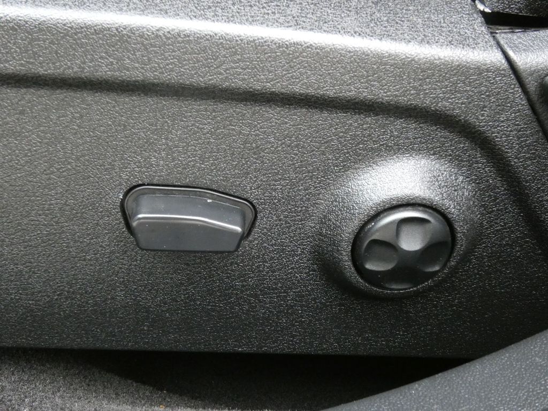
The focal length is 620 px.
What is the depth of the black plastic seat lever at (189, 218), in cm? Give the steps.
Edges: (123, 210), (255, 216)
True size ~ 5.7 cm
Apparent size = sqrt((255 - 123)**2 + (216 - 210)**2) = 132 px
Depth = focal length * true size / apparent size = 620 * 5.7 / 132 = 26.8 cm
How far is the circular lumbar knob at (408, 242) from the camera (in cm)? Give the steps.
Edges: (352, 247), (452, 247)
True size ~ 4.2 cm
Apparent size = 452 - 352 = 100 px
Depth = focal length * true size / apparent size = 620 * 4.2 / 100 = 26.0 cm
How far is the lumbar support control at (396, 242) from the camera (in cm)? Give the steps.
Edges: (352, 247), (452, 247)
True size ~ 4.2 cm
Apparent size = 452 - 352 = 100 px
Depth = focal length * true size / apparent size = 620 * 4.2 / 100 = 26.0 cm
